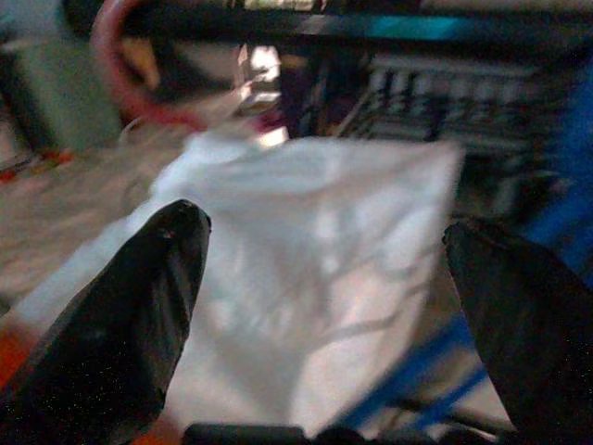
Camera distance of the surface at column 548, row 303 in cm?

6.5

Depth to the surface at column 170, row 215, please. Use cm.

8.6

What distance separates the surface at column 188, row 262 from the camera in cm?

8.4

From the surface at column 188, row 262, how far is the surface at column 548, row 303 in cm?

7.1

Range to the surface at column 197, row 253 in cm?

9.1

